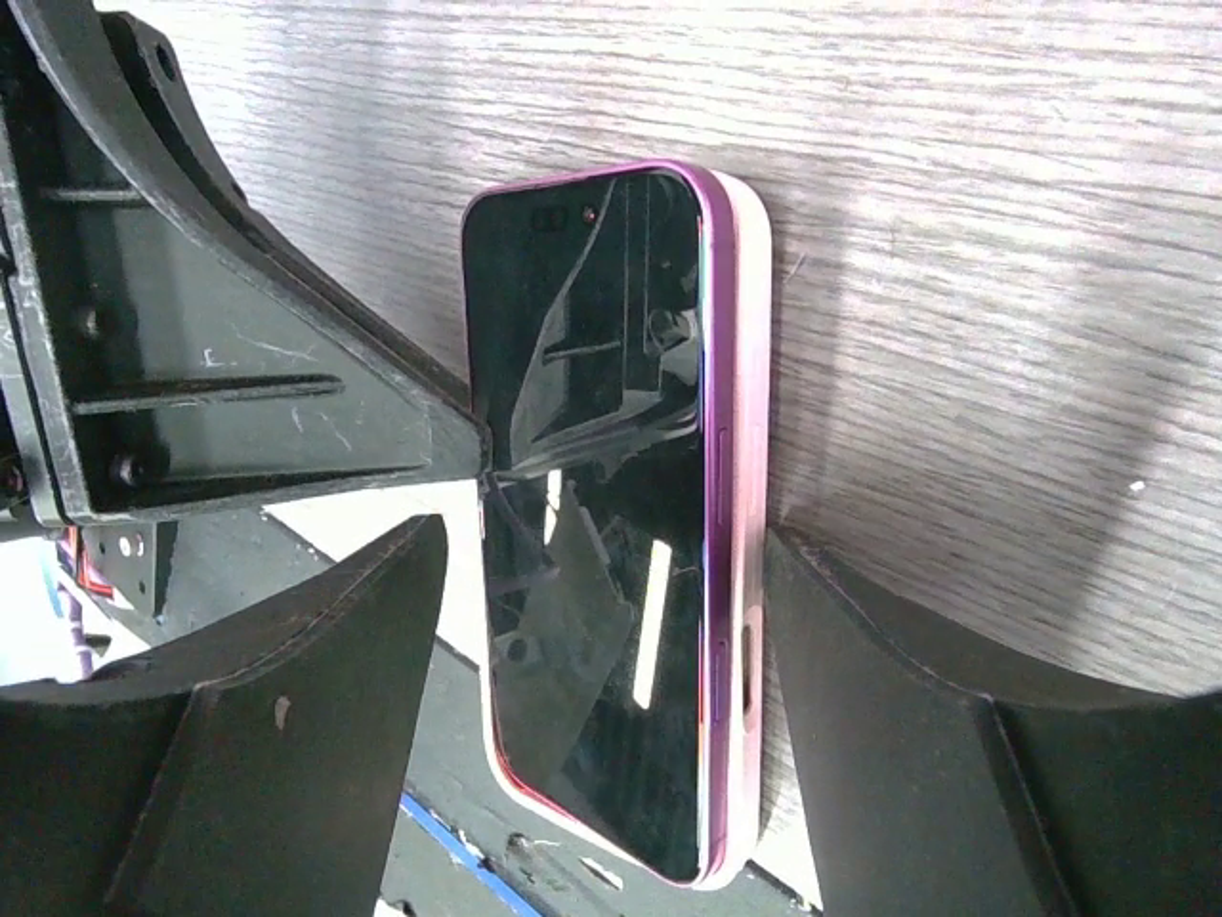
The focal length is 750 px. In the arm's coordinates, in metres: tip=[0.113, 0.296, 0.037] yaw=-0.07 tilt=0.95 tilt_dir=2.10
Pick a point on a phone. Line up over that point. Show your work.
Phone: pixel (592, 537)
Where the gripper would land: (601, 547)
Gap right in the picture ~ -0.002 m
Gap up in the picture ~ 0.001 m
Picture right, in the arm's axes = (cos(yaw), sin(yaw)) = (cos(-0.07), sin(-0.07)) = (0.998, -0.070)
Picture up, in the arm's axes = (-sin(yaw), cos(yaw)) = (0.070, 0.998)
Move = gap right * picture right + gap up * picture up = -0.002 * (0.998, -0.070) + 0.001 * (0.070, 0.998) = (-0.002, 0.001) m
Goal = tip + move = (0.113, 0.296) + (-0.002, 0.001) = (0.111, 0.297) m
Distance to move = sqrt((-0.002)**2 + 0.001**2) = 0.002 m
Lined up to begin with (within 0.02 m)? 0.002 < 0.02, so yes
